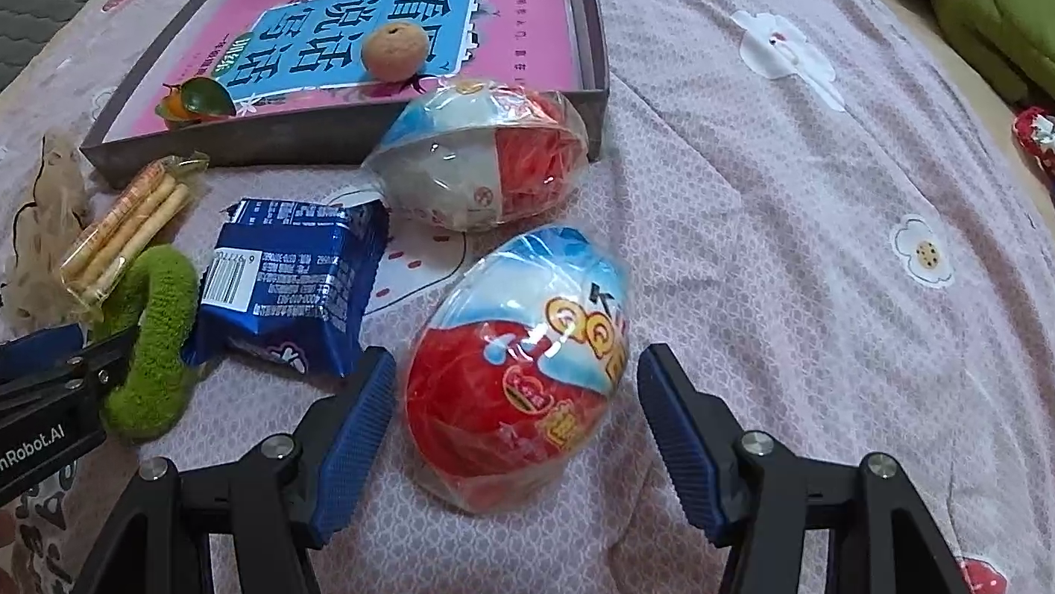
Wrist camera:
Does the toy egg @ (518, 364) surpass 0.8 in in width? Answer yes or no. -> Yes
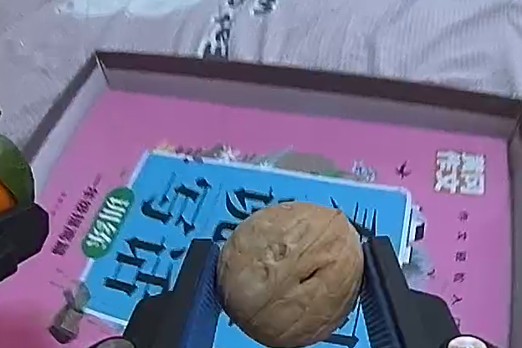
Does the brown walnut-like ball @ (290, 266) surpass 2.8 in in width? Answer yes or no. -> No
